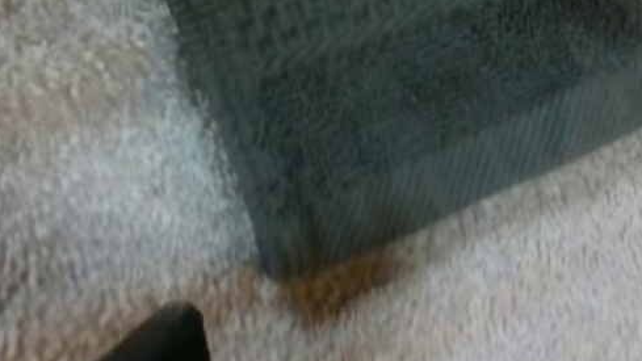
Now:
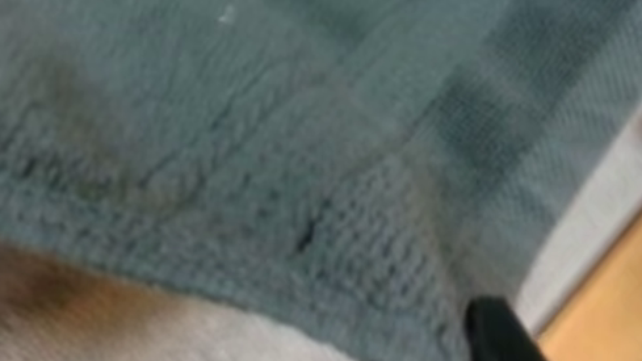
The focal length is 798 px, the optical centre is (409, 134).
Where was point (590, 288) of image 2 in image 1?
out of view
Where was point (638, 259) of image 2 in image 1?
out of view
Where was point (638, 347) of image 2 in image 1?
out of view
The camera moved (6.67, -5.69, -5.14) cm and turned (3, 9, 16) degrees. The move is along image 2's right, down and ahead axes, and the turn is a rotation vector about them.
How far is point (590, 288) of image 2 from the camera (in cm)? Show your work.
In image 1: out of view, so can't triangulate
Depth by eye: about 35.4 cm
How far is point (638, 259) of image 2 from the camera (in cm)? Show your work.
In image 1: out of view, so can't triangulate
Depth by eye: about 37.2 cm
